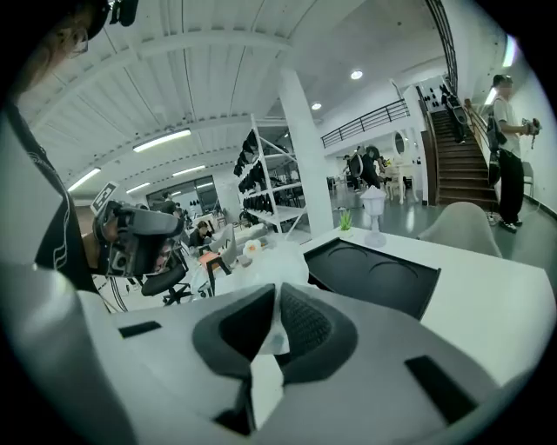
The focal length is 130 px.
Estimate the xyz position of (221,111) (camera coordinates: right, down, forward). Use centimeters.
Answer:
(-112.7, -215.8, 204.2)

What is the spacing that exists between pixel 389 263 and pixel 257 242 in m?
1.930

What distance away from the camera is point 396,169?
191.2 cm

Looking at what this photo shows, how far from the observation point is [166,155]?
2.848m

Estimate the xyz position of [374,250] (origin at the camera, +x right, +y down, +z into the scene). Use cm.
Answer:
(20.0, 6.4, 23.4)

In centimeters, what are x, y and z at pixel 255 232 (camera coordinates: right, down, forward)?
(-43.8, 23.6, 247.6)

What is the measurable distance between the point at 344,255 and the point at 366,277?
77mm

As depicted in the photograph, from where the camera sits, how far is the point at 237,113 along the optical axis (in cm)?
226.6

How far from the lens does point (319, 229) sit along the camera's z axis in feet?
5.433

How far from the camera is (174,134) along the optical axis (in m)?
1.705

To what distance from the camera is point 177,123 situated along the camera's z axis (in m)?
1.855

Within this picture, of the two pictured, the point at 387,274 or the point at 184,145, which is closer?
the point at 387,274

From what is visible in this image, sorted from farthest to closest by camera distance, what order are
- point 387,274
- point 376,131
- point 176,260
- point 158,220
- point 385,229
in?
point 376,131, point 385,229, point 176,260, point 387,274, point 158,220

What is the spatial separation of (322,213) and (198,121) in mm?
2968

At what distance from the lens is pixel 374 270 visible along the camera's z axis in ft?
0.617

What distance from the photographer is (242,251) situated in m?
2.048

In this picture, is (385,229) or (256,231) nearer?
(385,229)

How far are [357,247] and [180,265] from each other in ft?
5.640

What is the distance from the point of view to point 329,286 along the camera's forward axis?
7.59 inches

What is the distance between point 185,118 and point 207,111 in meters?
0.449

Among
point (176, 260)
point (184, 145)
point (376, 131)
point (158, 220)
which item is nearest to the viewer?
point (158, 220)

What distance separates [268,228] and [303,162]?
178.2 cm
